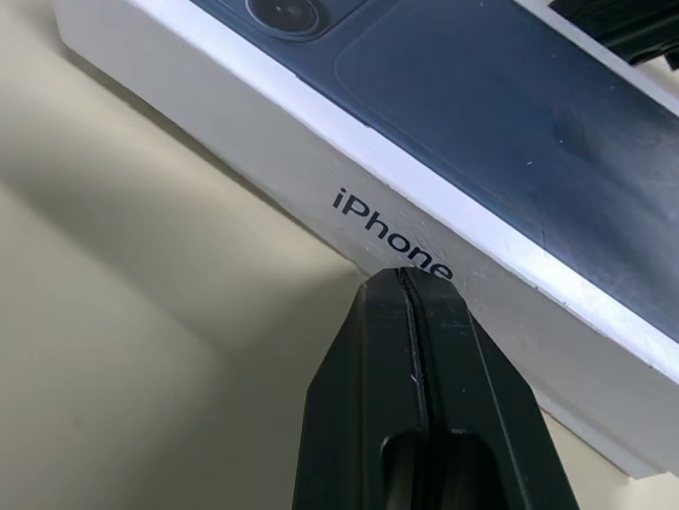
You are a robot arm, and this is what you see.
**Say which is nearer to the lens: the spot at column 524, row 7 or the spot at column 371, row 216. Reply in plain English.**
The spot at column 371, row 216 is the nearer one.

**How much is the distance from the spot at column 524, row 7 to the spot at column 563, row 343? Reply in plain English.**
It's about 4 inches.

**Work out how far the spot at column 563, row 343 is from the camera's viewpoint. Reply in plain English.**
That's 3 inches.

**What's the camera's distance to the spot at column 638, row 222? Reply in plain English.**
About 4 inches.

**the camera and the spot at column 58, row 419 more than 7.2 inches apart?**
no

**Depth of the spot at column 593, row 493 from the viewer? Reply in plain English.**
Depth: 4 inches.

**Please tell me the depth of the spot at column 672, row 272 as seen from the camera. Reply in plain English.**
I'd say 4 inches.

